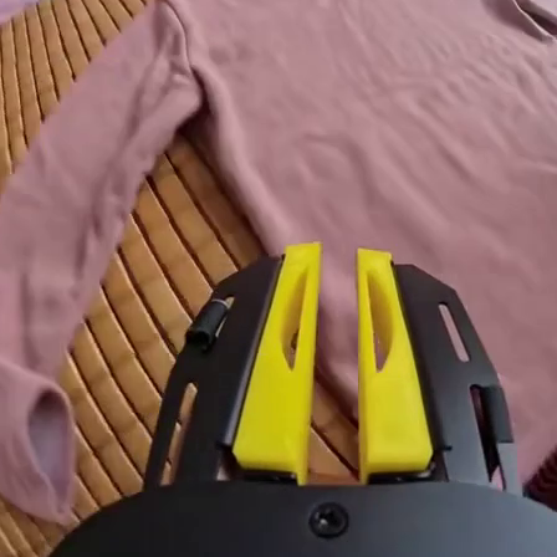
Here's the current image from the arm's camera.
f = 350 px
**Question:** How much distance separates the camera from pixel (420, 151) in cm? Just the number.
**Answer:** 26.2

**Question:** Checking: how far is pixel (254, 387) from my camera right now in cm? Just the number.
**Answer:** 7.8

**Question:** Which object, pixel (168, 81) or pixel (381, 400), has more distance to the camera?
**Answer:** pixel (168, 81)

